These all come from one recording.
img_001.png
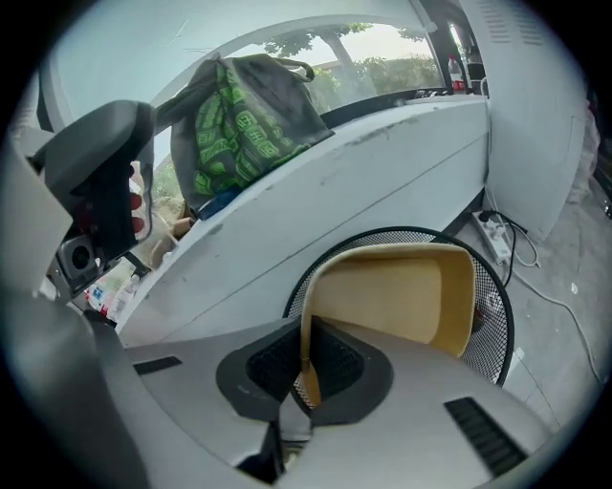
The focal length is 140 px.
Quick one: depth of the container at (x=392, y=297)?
Approximately 11.9 centimeters.
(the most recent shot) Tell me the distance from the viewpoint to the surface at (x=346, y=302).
Approximately 11.5 centimeters.
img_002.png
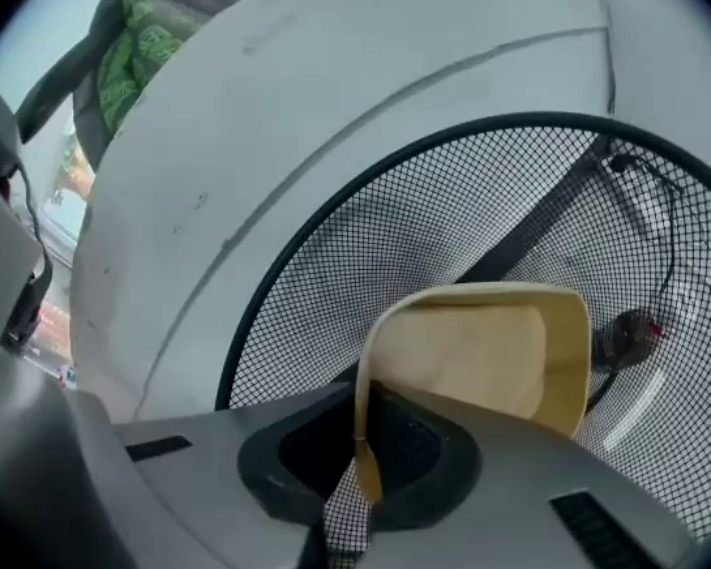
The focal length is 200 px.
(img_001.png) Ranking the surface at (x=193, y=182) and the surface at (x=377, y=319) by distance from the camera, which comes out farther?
The surface at (x=193, y=182).
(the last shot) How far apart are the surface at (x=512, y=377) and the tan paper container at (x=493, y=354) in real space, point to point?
Approximately 2.9 centimeters.
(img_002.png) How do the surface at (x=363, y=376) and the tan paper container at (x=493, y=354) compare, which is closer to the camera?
The surface at (x=363, y=376).
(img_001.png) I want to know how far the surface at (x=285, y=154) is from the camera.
Approximately 21.9 centimeters.
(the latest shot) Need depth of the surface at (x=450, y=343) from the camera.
Approximately 11.6 centimeters.
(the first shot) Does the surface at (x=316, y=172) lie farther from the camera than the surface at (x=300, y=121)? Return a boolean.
False
